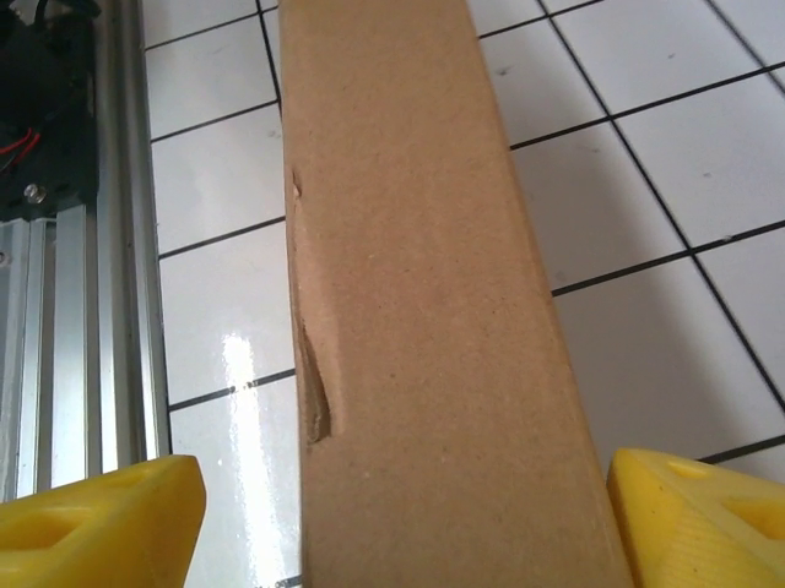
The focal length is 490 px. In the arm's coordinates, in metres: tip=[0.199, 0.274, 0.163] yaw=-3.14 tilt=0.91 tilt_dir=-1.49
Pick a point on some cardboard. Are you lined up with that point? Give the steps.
Cardboard: pixel (405, 164)
Where the gripper would land, going straight down: (434, 506)
Error right in the image: about 0.003 m
Error up in the image: about 0.070 m
Image right, in the arm's axes = (cos(yaw), sin(yaw)) = (cos(-3.14), sin(-3.14)) = (-1.000, -0.002)
Image up, in the arm's axes = (-sin(yaw), cos(yaw)) = (0.002, -1.000)
Move = error right * image right + error up * image up = 0.003 * (-1.000, -0.002) + 0.070 * (0.002, -1.000) = (-0.003, -0.070) m
Target = tip + move = (0.199, 0.274) + (-0.003, -0.070) = (0.196, 0.204) m
Length of the move = sqrt((-0.003)^2 + (-0.070)^2) = 0.070 m
Lined up (within 0.02 m)? 0.070 >= 0.02, so no
